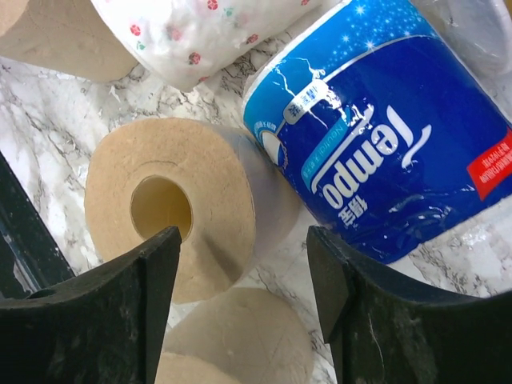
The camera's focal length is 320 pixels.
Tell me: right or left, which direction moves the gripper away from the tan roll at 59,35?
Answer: Right
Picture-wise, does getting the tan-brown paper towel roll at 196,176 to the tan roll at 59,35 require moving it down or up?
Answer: Up
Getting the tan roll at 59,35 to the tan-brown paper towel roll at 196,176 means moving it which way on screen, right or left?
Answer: Right
